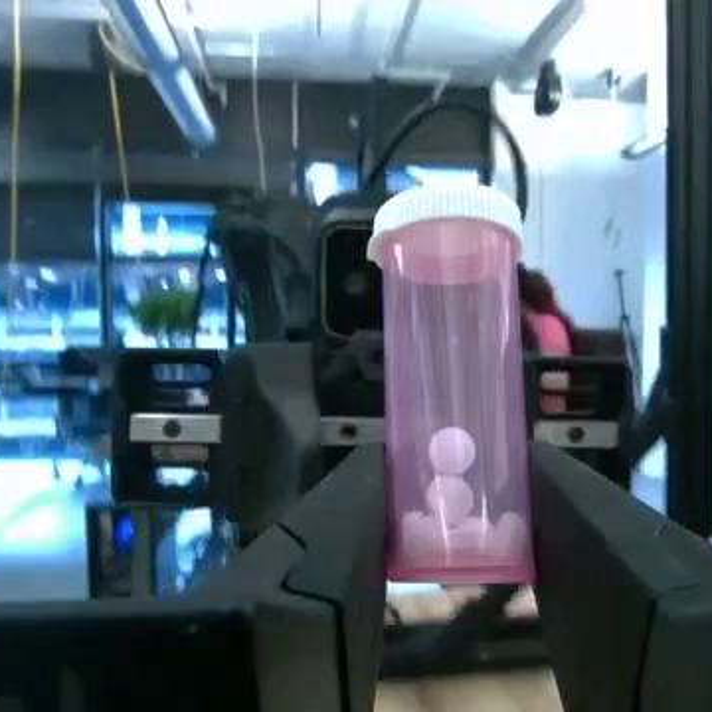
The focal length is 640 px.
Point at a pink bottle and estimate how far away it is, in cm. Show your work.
Position in the image: (444, 248)
Endpoints: (443, 188), (456, 581)
Span in pixels = sqrt((456 - 443)**2 + (581 - 188)**2) = 393 px
True span ~ 6.1 cm
Depth = focal length * true span / span in pixels = 640 * 6.1 / 393 = 9.9 cm
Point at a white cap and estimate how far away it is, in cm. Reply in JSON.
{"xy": [420, 204], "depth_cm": 10.3}
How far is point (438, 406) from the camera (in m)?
0.098
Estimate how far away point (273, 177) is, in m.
4.359
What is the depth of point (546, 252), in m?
4.482
